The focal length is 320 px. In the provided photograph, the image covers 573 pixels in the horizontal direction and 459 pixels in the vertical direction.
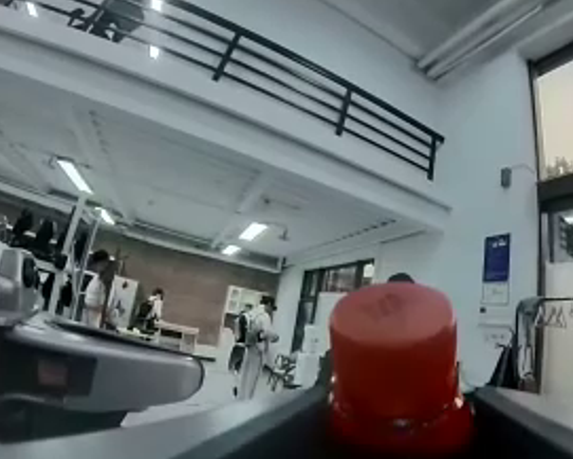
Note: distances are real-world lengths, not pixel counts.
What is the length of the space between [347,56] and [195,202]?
2953 millimetres

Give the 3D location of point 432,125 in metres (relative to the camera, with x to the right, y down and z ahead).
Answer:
(1.866, -1.415, 3.815)

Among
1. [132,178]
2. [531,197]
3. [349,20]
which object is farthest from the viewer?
[132,178]

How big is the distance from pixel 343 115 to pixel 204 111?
4.692 ft

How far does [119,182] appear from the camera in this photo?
16.051ft

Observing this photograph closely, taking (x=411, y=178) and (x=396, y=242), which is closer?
(x=411, y=178)

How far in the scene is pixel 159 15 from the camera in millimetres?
2866

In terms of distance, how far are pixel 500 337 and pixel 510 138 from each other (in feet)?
6.706

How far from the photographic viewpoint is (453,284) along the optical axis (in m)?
2.904

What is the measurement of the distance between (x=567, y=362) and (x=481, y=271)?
1.148 metres

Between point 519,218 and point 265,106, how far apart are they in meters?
2.494

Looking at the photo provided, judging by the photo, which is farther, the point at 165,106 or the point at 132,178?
the point at 132,178

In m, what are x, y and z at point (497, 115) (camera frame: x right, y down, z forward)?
(2.284, -1.335, 2.918)

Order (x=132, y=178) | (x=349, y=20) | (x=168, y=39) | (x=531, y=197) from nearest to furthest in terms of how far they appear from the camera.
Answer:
1. (x=531, y=197)
2. (x=168, y=39)
3. (x=349, y=20)
4. (x=132, y=178)

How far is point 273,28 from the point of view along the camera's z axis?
3325 millimetres

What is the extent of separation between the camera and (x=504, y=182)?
8.415ft

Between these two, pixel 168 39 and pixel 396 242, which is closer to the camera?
pixel 168 39

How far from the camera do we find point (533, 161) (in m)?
2.495

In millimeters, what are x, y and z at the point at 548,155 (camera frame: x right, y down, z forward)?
(2581, -791, 2443)

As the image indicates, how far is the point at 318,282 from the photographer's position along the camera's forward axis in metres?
6.497

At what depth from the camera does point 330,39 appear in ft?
11.721

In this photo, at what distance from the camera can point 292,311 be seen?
6.851 m

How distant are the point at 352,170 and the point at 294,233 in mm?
2790
